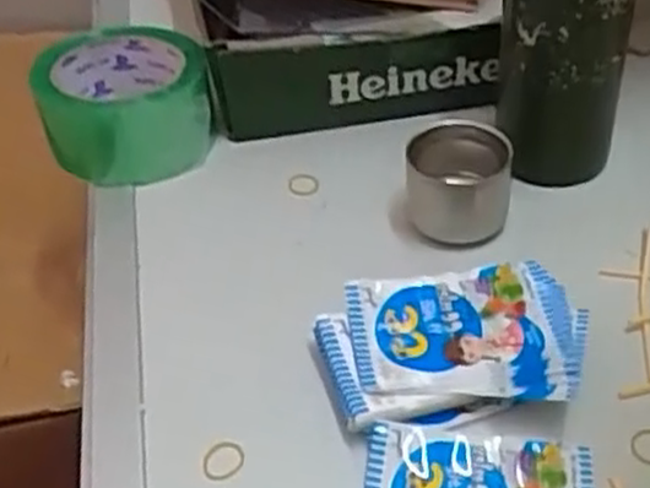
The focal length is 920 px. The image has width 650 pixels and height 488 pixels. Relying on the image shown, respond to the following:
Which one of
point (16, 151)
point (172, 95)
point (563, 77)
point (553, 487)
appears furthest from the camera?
point (16, 151)

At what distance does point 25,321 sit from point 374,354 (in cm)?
37.7

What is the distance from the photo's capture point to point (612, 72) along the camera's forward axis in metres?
0.513

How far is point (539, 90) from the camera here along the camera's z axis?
52.2cm

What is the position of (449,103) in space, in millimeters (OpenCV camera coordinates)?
(86, -96, 628)

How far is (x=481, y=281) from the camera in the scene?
471mm

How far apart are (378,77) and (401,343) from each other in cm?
20.8

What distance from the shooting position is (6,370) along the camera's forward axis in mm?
724

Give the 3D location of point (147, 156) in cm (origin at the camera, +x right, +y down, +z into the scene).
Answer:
(-11.0, -5.5, 60.1)

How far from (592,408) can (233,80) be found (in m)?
0.308

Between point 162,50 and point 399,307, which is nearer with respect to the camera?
point 399,307

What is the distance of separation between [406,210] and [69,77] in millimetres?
248

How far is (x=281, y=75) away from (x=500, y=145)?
15.0 cm

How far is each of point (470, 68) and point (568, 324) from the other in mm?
223

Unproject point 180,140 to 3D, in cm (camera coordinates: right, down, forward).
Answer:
(-8.8, -6.4, 59.0)

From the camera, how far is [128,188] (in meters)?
0.591

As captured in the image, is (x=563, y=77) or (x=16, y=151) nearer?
(x=563, y=77)

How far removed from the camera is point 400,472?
41.1 cm

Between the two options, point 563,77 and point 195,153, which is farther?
point 195,153

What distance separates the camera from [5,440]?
0.637 meters

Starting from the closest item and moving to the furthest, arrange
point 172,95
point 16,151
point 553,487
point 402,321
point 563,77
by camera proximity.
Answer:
1. point 553,487
2. point 402,321
3. point 563,77
4. point 172,95
5. point 16,151

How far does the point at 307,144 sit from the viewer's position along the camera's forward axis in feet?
2.027

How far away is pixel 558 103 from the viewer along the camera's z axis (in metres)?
0.527
